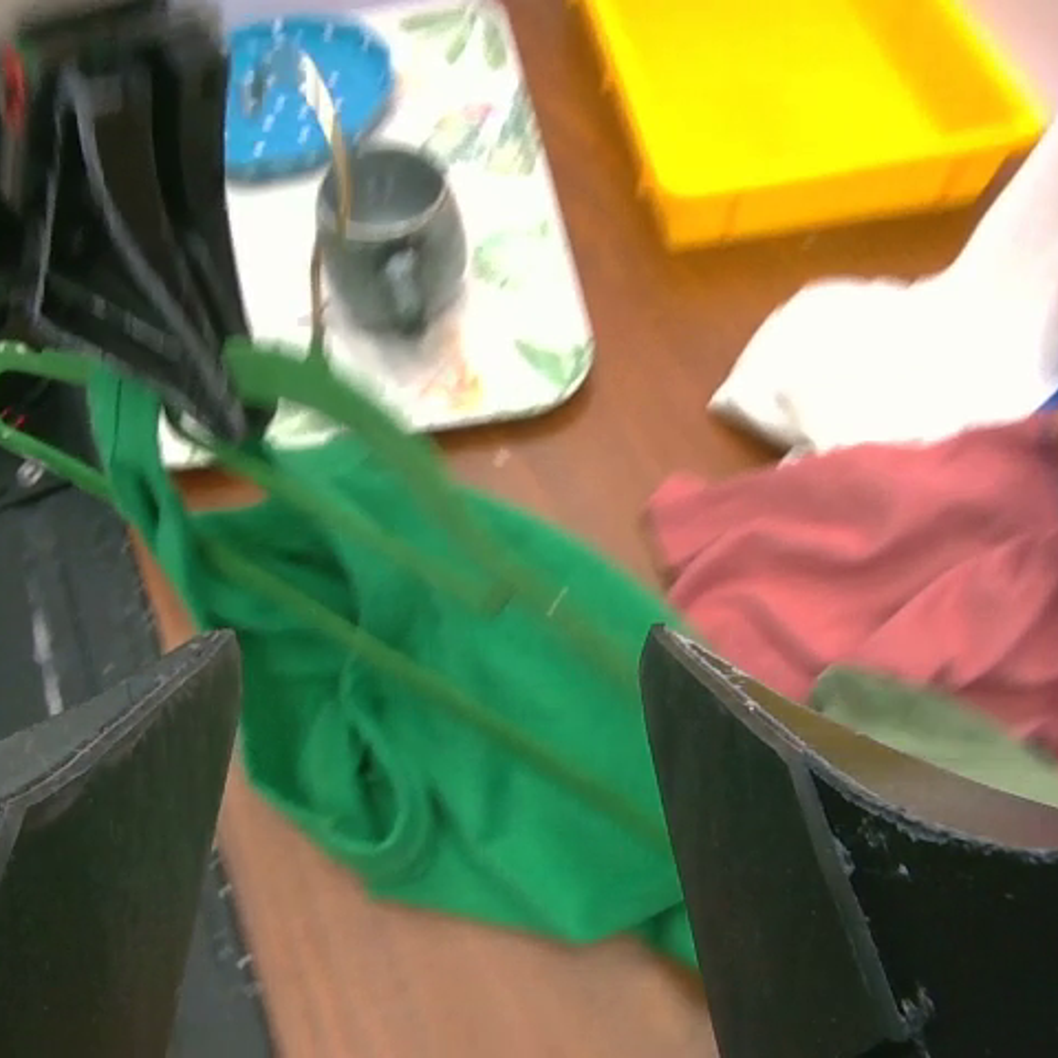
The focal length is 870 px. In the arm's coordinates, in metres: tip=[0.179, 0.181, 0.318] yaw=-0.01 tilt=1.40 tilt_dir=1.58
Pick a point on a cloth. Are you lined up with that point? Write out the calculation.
Cloth: pixel (858, 362)
Going straight down, the gripper lands at: (514, 887)
Offset right in the picture: about 0.198 m
Offset up in the picture: about 0.261 m
Picture right, in the arm's axes = (cos(yaw), sin(yaw)) = (cos(-0.01), sin(-0.01)) = (1.000, -0.010)
Picture up, in the arm's axes = (-sin(yaw), cos(yaw)) = (0.010, 1.000)
Move = offset right * picture right + offset up * picture up = 0.198 * (1.000, -0.010) + 0.261 * (0.010, 1.000) = (0.201, 0.259) m
Goal = tip + move = (0.179, 0.181) + (0.201, 0.259) = (0.380, 0.440) m
Distance to move = sqrt(0.201^2 + 0.259^2) = 0.328 m
Lined up (within 0.02 m)? 0.328 >= 0.02, so no
